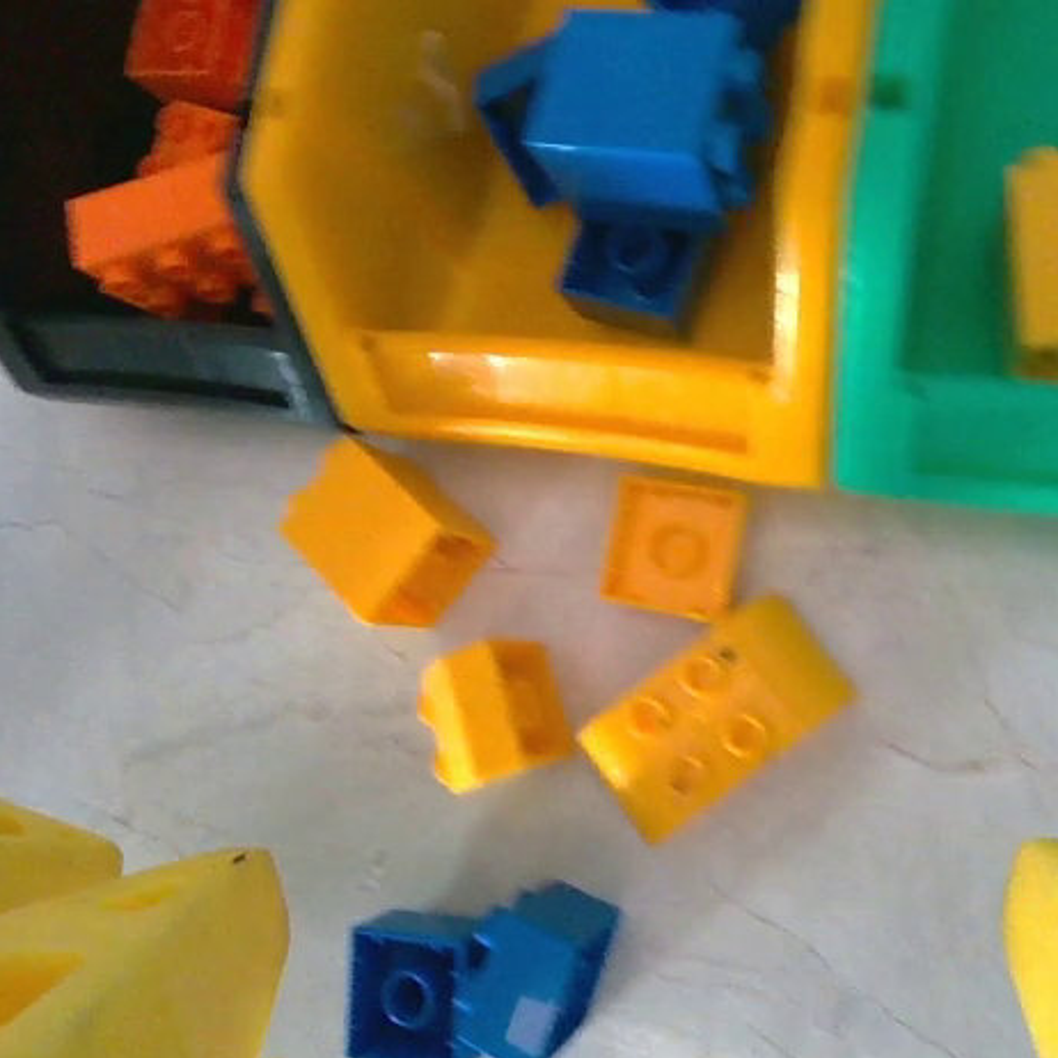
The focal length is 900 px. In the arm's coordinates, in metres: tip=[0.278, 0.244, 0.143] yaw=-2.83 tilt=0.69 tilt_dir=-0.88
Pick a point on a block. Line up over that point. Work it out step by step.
Block: at (720, 711)
Going straight down, the gripper lands at: (796, 788)
Offset right in the picture ≈ -0.013 m
Offset up in the picture ≈ 0.018 m
Picture right, in the arm's axes = (cos(yaw), sin(yaw)) = (cos(-2.83), sin(-2.83)) = (-0.952, -0.307)
Picture up, in the arm's axes = (-sin(yaw), cos(yaw)) = (0.307, -0.952)
Move = offset right × picture right + offset up × picture up = -0.013 × (-0.952, -0.307) + 0.018 × (0.307, -0.952) = (0.018, -0.013) m
New position = tip + move = (0.278, 0.244) + (0.018, -0.013) = (0.296, 0.231) m
Length of the move = √(0.018² + (-0.013)²) = 0.022 m
Lined up to begin with (within 0.02 m)? 0.022 ≥ 0.02, so no
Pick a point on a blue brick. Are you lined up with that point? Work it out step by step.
Blue brick: at (649, 113)
Going straight down, the gripper lands at: (796, 788)
Offset right in the picture ≈ -0.015 m
Offset up in the picture ≈ 0.136 m
Picture right, in the arm's axes = (cos(yaw), sin(yaw)) = (cos(-2.83), sin(-2.83)) = (-0.952, -0.307)
Picture up, in the arm's axes = (-sin(yaw), cos(yaw)) = (0.307, -0.952)
Move = offset right × picture right + offset up × picture up = -0.015 × (-0.952, -0.307) + 0.136 × (0.307, -0.952) = (0.056, -0.125) m
New position = tip + move = (0.278, 0.244) + (0.056, -0.125) = (0.334, 0.119) m
Length of the move = √(0.056² + (-0.125)²) = 0.137 m
Lined up (within 0.02 m)? 0.137 ≥ 0.02, so no
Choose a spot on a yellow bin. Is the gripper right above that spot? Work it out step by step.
Yellow bin: at (411, 250)
Going straight down, the gripper lands at: (796, 788)
Offset right in the picture ≈ -0.084 m
Offset up in the picture ≈ 0.131 m
Picture right, in the arm's axes = (cos(yaw), sin(yaw)) = (cos(-2.83), sin(-2.83)) = (-0.952, -0.307)
Picture up, in the arm's axes = (-sin(yaw), cos(yaw)) = (0.307, -0.952)
Move = offset right × picture right + offset up × picture up = -0.084 × (-0.952, -0.307) + 0.131 × (0.307, -0.952) = (0.120, -0.099) m
New position = tip + move = (0.278, 0.244) + (0.120, -0.099) = (0.398, 0.145) m
Length of the move = √(0.120² + (-0.099)²) = 0.156 m
Lined up (within 0.02 m)? 0.156 ≥ 0.02, so no
